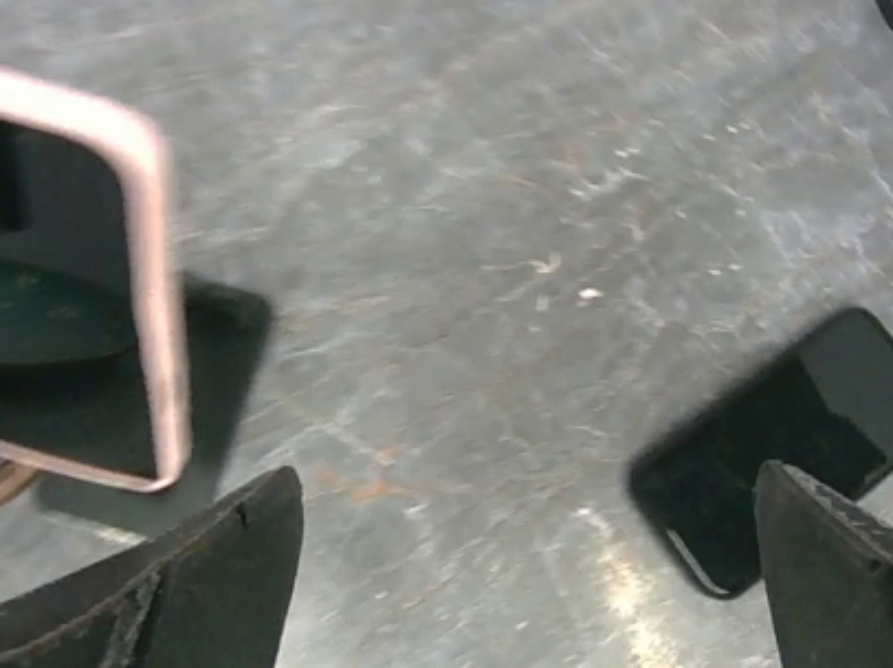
1. If I add a logo on one half, which half keeps it off the phone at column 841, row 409, left or right?
Left
2. Which half of the photo should I crop off to keep the phone, left or right?
Left
